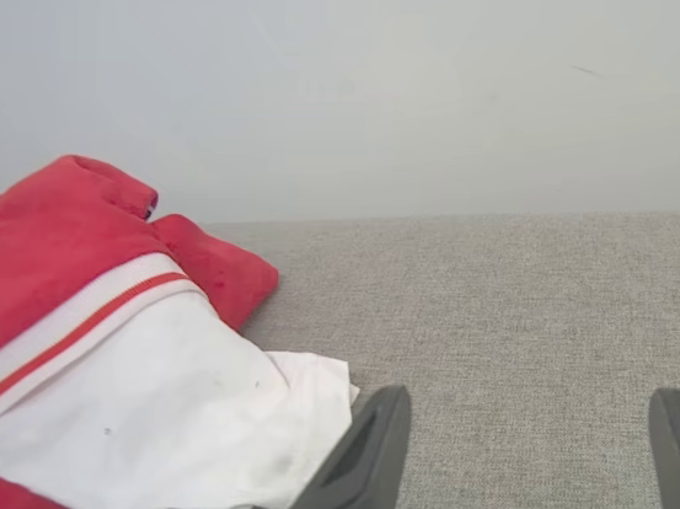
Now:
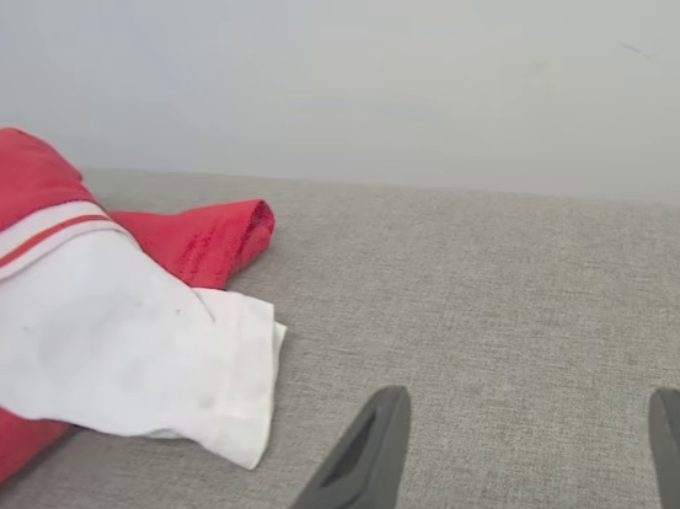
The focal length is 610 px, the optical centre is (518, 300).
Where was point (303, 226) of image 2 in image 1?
[276, 262]
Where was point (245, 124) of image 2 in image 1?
[218, 176]
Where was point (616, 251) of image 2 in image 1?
[580, 257]
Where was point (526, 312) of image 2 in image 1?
[495, 321]
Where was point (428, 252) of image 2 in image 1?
[398, 275]
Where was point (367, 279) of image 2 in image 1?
[340, 305]
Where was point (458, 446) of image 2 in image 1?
[434, 451]
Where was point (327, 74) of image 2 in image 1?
[295, 120]
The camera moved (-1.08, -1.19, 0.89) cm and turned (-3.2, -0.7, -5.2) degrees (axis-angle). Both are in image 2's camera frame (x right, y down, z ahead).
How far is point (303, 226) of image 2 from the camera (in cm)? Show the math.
In image 1: (276, 262)
Lens distortion: small
Without the rotation = (276, 262) rotated by (3.2, 0.7, 5.2) degrees = (289, 206)
Parallax in y = 206 - 226 = -20 px
Pixels from centre = 206 - 300 = -94 px
Depth = (focal length * move down - pixels from centre * move ahead) / parallax = (610 * (-1.19) - (-94) * 0.89) / (-20) = (-725.9 - (-83.66)) / (-20) = -642.24 / (-20) = 32.1 cm
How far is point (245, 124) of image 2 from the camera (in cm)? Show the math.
In image 1: (218, 176)
Lens distortion: small
Without the rotation = (218, 176) rotated by (3.2, 0.7, 5.2) degrees = (237, 114)
Parallax in y = 114 - 124 = -10 px
Pixels from centre = 114 - 300 = -186 px
Depth = (focal length * move down - pixels from centre * move ahead) / parallax = (610 * (-1.19) - (-186) * 0.89) / (-10) = (-725.9 - (-165.54)) / (-10) = -560.36 / (-10) = 56.0 cm
